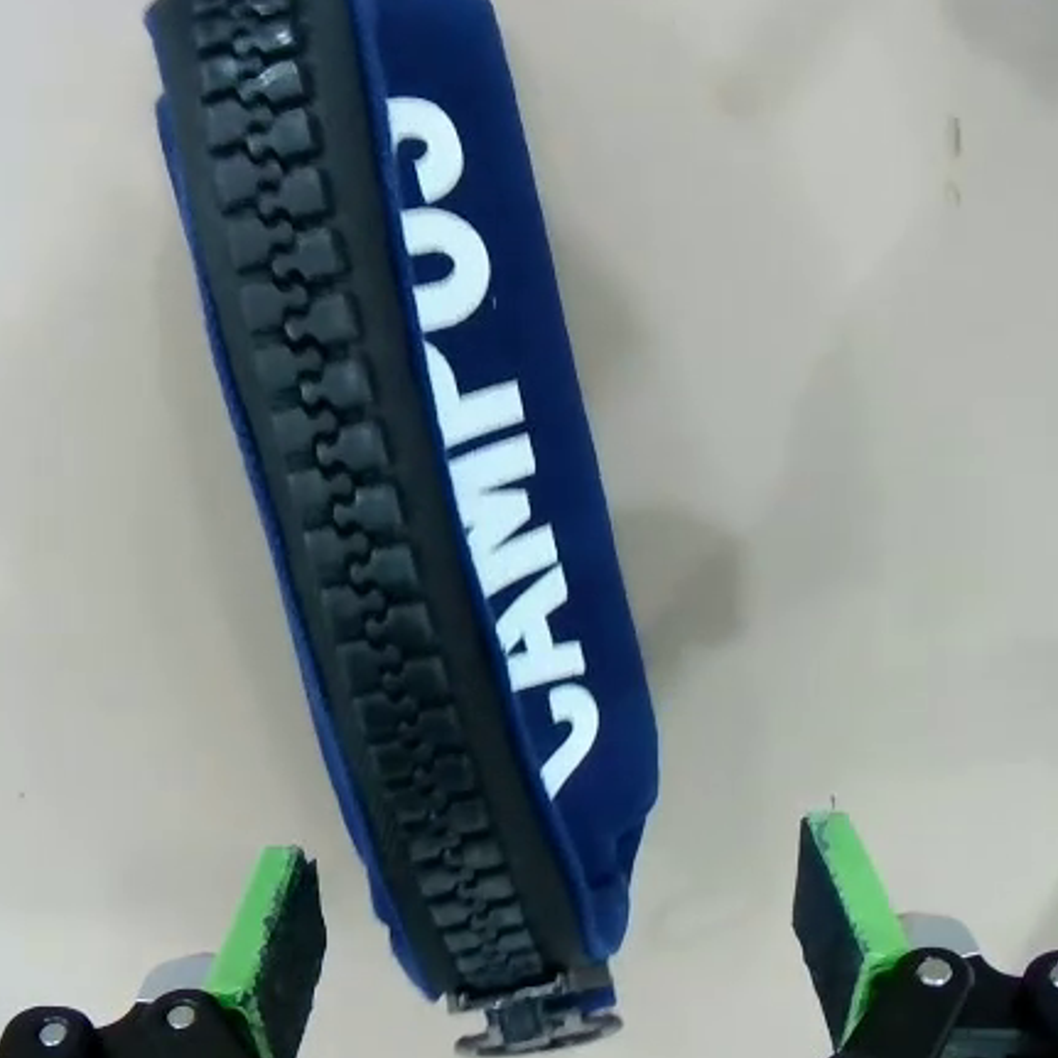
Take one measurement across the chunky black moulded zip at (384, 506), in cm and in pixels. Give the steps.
True size ≈ 2.2 cm
Opposite edges: (281, 533), (443, 491)
Size in pixels = √((443 − 281)² + (533 − 491)²) = 167 px
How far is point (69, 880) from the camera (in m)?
0.256
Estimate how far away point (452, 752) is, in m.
0.122
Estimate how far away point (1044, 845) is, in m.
0.241
